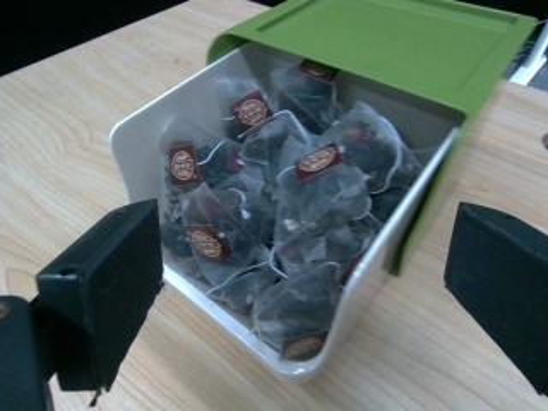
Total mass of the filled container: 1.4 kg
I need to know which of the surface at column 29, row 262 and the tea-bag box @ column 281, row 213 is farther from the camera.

surface at column 29, row 262

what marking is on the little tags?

They have a light-coloured roundish emblem on a dark red background.

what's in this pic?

A white container with a green lid or cover, filled with mesh tea bags, sits on a wooden table between two dark gripper fingers.

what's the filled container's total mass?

It's 1.4 kg.

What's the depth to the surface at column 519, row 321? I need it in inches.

2.9

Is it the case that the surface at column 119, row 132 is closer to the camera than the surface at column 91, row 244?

no

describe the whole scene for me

A white open container full of pyramid-style mesh bags with dark red tags sits on a light wood-look tabletop, with a green panel at its back and side. Black gripper fingers come in from the left and right edges. The background at the top left is dark.

